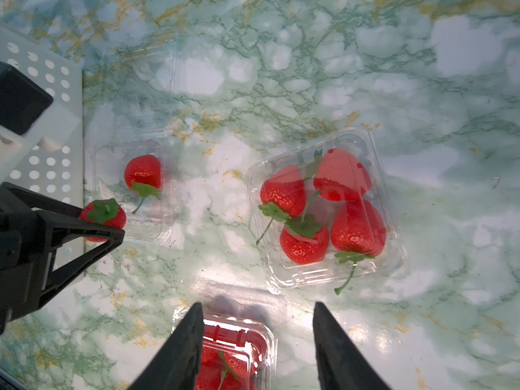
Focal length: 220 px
Measured from the fingertips, the container seen at 288,274 is 12.0 centimeters away.
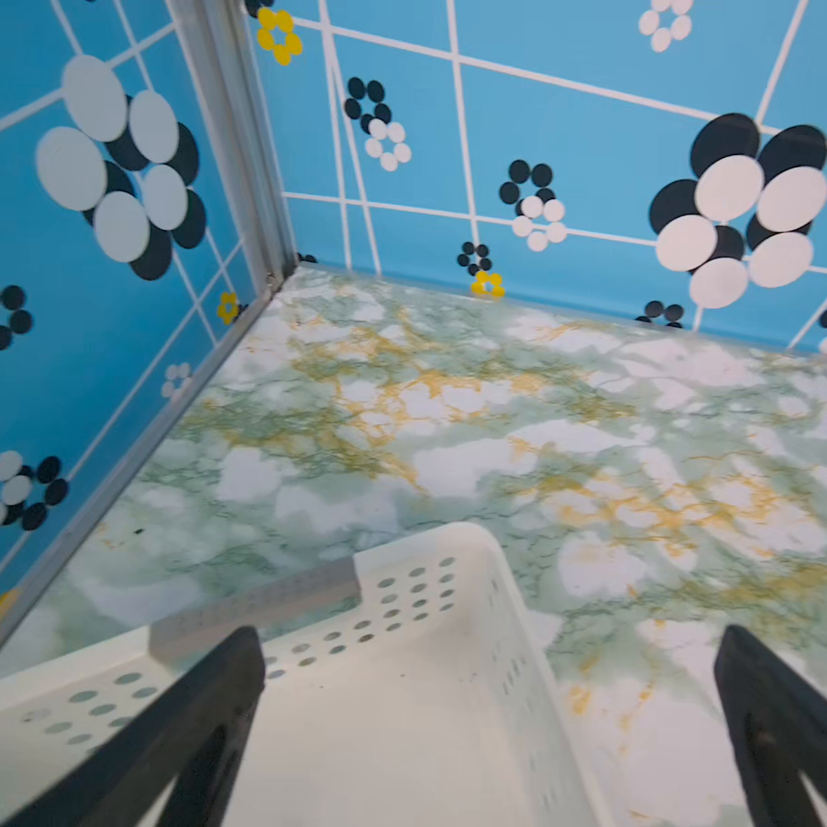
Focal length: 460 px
Measured from the fingertips, the white basket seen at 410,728 is 19.3 centimeters away.
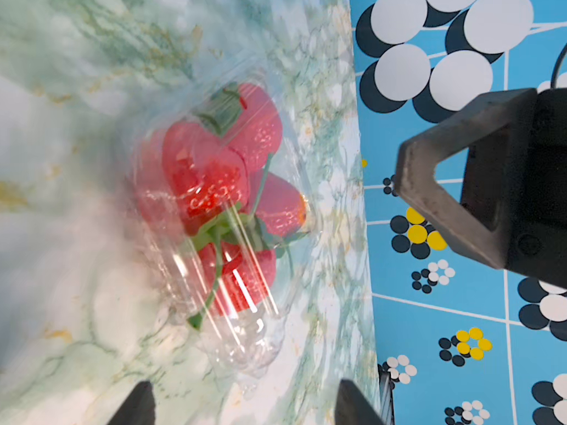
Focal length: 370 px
Measured from the fingertips, the red strawberry seen at 204,171 is 6.8 centimeters away.
